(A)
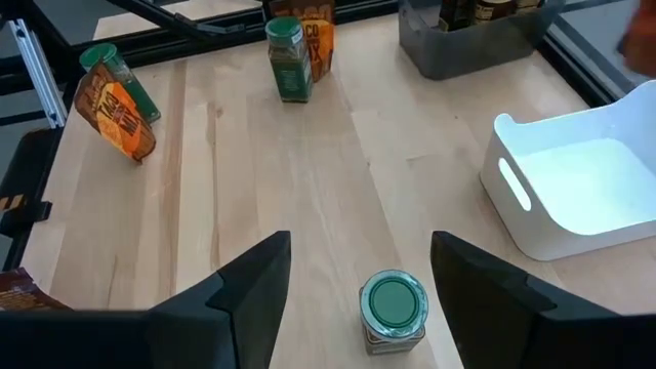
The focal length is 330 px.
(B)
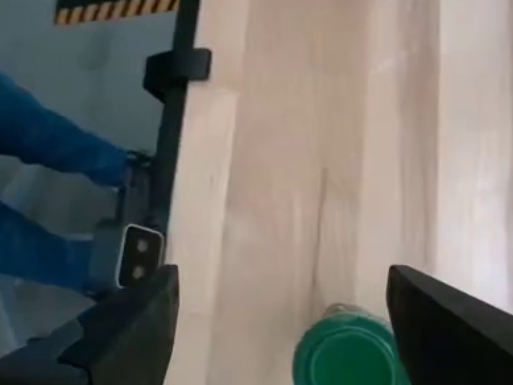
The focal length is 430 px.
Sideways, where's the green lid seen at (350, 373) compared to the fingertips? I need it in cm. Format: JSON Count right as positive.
{"right_cm": 2.9}
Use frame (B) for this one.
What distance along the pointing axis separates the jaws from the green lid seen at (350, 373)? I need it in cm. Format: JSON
{"value_cm": 3.2}
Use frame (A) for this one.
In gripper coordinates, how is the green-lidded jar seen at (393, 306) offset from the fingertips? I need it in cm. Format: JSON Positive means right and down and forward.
{"right_cm": 3.0, "down_cm": 9.4, "forward_cm": 7.9}
